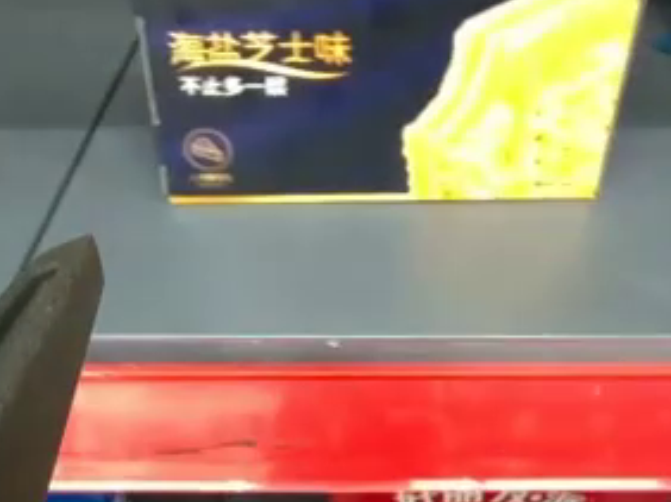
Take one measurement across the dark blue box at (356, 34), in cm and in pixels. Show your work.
Actual size ≈ 15.7 cm
Endpoints: (140, 37), (635, 32)
Apparent size = √((635 − 140)² + (37 − 32)²) = 495 px
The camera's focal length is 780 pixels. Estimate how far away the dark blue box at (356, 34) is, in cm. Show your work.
Distance = focal length × actual size / apparent size = 780 × 15.7 / 495 = 24.7 cm
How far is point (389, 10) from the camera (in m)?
0.240
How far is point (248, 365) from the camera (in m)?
0.232
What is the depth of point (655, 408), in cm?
23.1
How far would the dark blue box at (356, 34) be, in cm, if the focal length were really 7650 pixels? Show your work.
Distance = focal length × actual size / apparent size = 7650 × 15.7 / 495 = 242.6 cm
